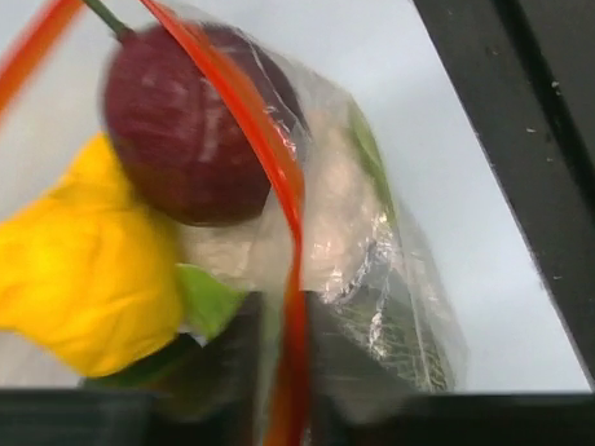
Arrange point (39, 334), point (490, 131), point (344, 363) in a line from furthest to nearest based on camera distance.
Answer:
point (490, 131), point (39, 334), point (344, 363)

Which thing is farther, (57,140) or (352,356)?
(57,140)

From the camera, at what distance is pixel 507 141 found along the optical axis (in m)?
0.267

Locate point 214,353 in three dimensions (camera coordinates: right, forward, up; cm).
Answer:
(-1.6, 9.6, -2.5)

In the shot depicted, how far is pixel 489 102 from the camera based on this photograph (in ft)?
0.877

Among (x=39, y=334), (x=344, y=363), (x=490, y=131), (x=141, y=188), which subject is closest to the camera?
(x=344, y=363)

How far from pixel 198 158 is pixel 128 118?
0.027m

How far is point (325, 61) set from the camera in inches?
11.17

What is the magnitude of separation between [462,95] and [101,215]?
19.5cm

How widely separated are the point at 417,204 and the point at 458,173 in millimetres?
27

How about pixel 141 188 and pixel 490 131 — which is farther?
pixel 490 131

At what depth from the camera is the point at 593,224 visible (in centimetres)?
26.1

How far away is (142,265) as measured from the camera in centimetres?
16.8

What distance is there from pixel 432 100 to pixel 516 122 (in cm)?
4.4

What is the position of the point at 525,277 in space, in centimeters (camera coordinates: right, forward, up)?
(12.2, 27.0, -2.9)

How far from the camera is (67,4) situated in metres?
0.322

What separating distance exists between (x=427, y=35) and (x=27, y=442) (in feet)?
0.904

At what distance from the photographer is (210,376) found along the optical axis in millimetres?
85

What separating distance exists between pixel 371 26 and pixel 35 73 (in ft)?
0.734

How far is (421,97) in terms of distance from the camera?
0.273 meters

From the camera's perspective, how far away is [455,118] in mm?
270

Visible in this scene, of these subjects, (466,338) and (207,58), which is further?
(466,338)

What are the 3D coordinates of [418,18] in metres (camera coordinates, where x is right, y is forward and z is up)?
(0.063, 0.269, 0.107)
